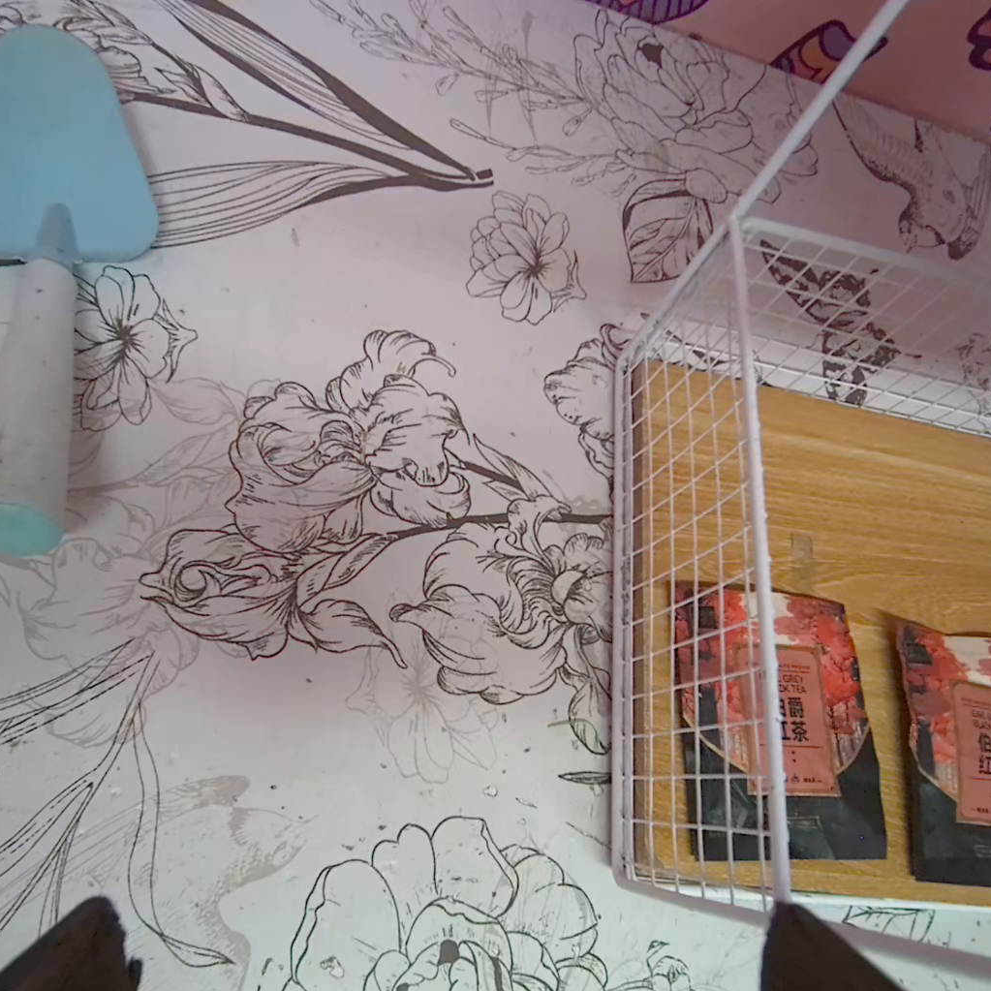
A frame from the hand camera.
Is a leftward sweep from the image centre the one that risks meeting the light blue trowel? yes
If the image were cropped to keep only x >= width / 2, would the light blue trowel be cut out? yes
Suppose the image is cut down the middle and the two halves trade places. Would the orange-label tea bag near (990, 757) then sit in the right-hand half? no
